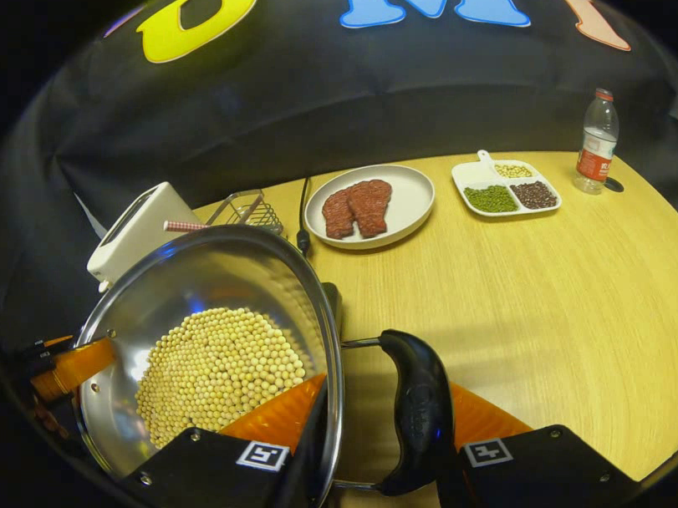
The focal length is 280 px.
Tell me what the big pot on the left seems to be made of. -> It seems to be made of shiny metal, probably stainless steel.
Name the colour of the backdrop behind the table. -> The backdrop is black.
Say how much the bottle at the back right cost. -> Can't tell from the photo.
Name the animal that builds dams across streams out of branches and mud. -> Beavers build dams across streams out of branches and mud.
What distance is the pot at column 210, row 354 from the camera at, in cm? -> 19.9
